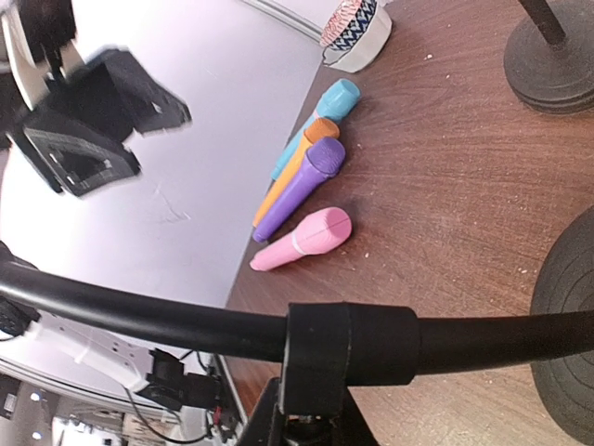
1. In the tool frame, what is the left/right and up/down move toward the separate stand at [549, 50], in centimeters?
To center the separate stand at [549, 50] on the tool axis, the gripper moves 17.6 cm to the right and 13.7 cm up.
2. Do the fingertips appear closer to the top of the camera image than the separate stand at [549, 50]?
No.
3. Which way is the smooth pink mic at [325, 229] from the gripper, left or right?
That's right.
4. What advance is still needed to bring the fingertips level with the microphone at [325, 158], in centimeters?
About 31.8 cm.
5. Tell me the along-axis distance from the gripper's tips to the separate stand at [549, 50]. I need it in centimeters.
That'd be 12.7 cm.
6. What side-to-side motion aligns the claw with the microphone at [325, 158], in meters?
Should be 0.027 m to the right.
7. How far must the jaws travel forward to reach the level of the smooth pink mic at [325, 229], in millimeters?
222 mm ahead.
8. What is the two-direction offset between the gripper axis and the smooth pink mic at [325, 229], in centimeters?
It's 2.2 cm to the right and 4.8 cm down in the gripper's frame.
